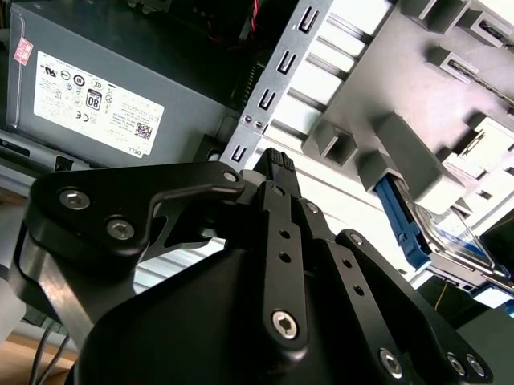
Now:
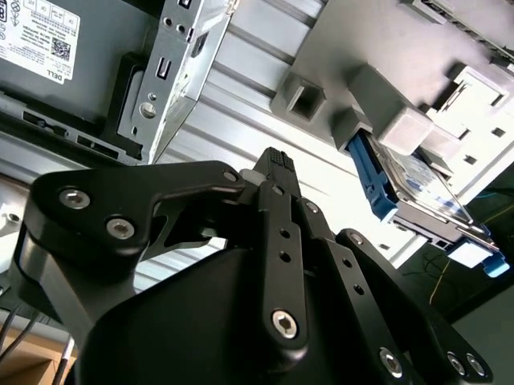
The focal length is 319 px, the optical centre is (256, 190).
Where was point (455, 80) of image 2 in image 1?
[475, 129]
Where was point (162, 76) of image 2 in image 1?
[236, 159]
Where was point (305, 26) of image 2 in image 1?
[339, 79]
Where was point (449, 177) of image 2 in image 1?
[468, 215]
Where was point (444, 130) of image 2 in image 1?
[463, 171]
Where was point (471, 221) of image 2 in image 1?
[493, 265]
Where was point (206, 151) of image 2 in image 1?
hidden
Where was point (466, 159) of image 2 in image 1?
[481, 194]
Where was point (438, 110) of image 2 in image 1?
[458, 154]
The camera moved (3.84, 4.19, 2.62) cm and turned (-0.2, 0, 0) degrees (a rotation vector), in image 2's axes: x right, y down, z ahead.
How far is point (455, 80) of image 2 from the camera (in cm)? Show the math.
In image 1: (475, 129)
Lens distortion: small
With the camera's turn undone = (475, 129) rotated by (0.2, 0, 0) degrees = (475, 128)
Disparity in y = 128 - 80 = 48 px
Pixels from centre = 128 - 190 = -62 px
Depth = (focal length × move down - pixels from centre × move ahead) / disparity = (319 × 4.19 - (-62) × 2.62) / 48 = (1336.61 - (-162.44)) / 48 = 1499.05 / 48 = 31.2 cm
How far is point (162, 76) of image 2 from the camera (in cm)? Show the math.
In image 1: (236, 159)
Lens distortion: small
With the camera's turn undone = (236, 159) rotated by (0.2, 0, 0) degrees = (236, 158)
Disparity in y = 158 - 76 = 82 px
Pixels from centre = 158 - 190 = -32 px
Depth = (focal length × move down - pixels from centre × move ahead) / disparity = (319 × 4.19 - (-32) × 2.62) / 82 = (1336.61 - (-83.84)) / 82 = 1420.45 / 82 = 17.3 cm
